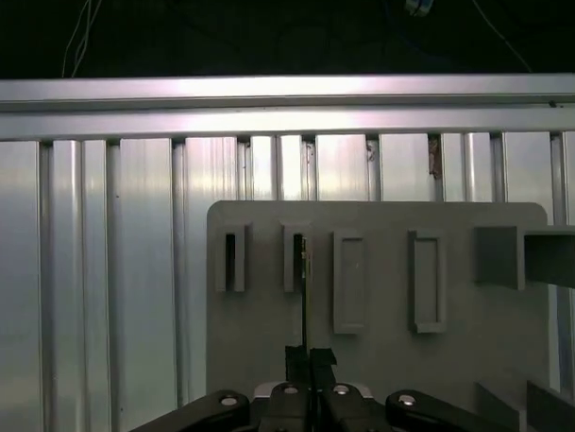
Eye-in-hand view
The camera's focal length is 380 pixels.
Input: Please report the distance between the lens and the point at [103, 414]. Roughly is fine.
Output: 0.22 meters, roughly.
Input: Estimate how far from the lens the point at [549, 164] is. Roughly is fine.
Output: 0.24 meters from the camera.
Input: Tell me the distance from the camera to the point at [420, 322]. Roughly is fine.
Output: 0.21 meters or so.
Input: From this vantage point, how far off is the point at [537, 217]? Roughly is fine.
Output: I'd say 0.23 meters.
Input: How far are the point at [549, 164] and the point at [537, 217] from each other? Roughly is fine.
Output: Roughly 0.04 meters.
